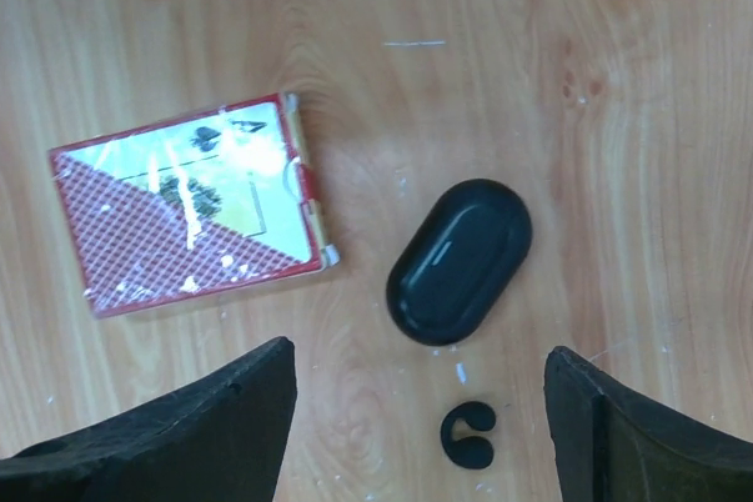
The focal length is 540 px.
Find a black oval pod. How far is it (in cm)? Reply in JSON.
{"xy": [455, 269], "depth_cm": 19.6}
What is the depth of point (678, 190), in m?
0.212
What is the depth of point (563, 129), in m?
0.210
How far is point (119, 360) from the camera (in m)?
0.221
